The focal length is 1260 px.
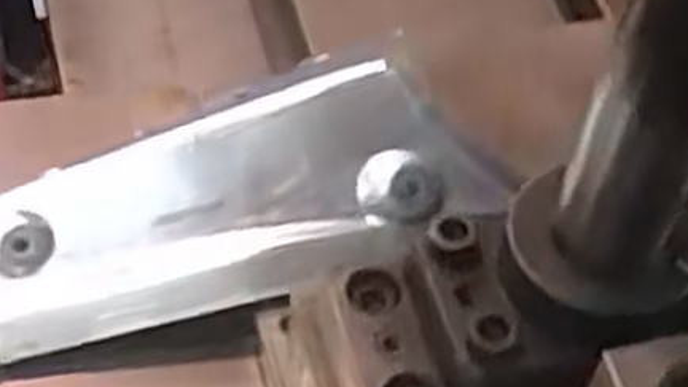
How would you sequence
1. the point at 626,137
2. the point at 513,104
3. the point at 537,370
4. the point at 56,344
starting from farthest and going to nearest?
the point at 513,104, the point at 56,344, the point at 537,370, the point at 626,137

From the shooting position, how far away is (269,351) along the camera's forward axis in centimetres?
58.6

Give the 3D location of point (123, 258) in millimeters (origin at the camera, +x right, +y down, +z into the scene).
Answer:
(-102, 30, 579)

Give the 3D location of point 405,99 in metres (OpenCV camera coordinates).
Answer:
(0.028, -0.044, 0.603)

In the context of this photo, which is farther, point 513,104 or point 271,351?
point 513,104

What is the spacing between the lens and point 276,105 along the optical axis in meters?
0.611

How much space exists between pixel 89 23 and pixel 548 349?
444mm

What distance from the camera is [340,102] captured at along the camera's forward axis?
1.988ft

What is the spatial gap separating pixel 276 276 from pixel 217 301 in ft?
0.097

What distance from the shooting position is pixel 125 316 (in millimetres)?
569

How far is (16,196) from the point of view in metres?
0.586

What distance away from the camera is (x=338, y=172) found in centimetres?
59.7

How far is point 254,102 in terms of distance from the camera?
613 mm

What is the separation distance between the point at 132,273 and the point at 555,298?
0.837 ft

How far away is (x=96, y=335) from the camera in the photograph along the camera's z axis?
566 mm

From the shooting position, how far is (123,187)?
59.3 cm

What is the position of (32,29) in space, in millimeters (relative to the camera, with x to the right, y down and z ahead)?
(-231, -122, 924)

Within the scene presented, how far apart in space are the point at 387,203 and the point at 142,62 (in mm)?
224

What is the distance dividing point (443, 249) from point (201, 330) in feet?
0.696

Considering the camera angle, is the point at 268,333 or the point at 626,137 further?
the point at 268,333

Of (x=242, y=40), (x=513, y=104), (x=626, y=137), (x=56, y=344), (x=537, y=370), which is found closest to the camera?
(x=626, y=137)

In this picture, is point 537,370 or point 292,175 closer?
point 537,370
